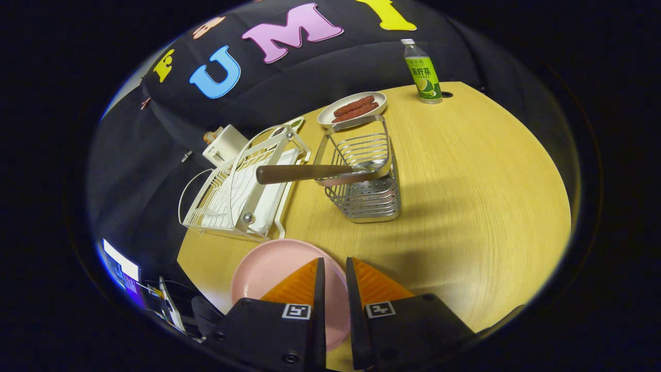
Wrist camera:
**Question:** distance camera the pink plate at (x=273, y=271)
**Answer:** about 204 mm

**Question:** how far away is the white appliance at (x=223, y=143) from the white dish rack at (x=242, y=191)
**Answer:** about 262 mm

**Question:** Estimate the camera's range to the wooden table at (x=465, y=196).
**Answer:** about 165 mm

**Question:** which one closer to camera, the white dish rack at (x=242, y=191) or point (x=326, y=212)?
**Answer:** point (x=326, y=212)

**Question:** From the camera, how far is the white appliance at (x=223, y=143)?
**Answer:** about 494 mm

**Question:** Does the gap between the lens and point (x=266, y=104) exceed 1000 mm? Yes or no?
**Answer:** no

